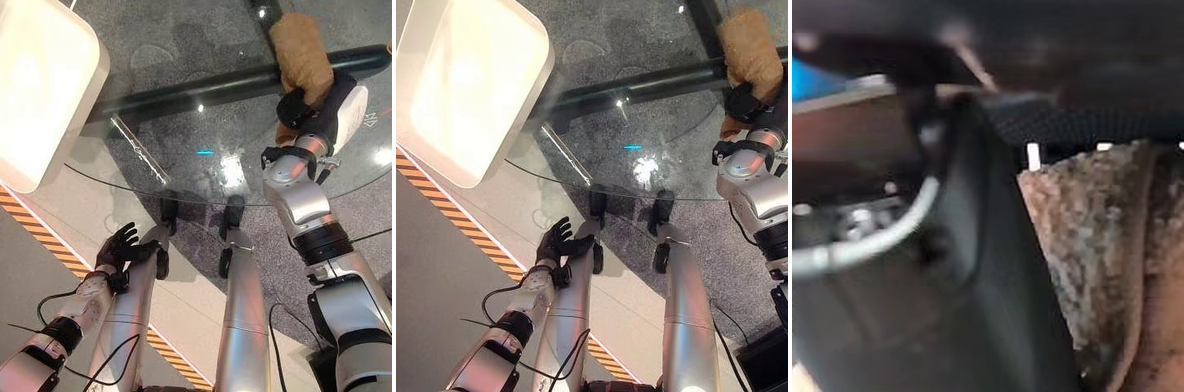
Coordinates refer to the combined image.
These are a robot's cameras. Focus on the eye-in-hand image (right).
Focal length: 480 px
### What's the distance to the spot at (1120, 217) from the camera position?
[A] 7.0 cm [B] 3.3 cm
[A] 7.0 cm

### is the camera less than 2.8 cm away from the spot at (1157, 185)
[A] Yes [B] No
[B] No

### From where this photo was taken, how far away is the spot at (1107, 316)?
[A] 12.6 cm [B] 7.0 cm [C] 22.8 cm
[B] 7.0 cm

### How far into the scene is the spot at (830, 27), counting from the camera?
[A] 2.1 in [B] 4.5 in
[A] 2.1 in

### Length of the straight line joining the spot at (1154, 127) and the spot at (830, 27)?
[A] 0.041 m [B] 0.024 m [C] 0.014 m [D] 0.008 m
[A] 0.041 m

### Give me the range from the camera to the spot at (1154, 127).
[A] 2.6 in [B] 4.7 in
[A] 2.6 in

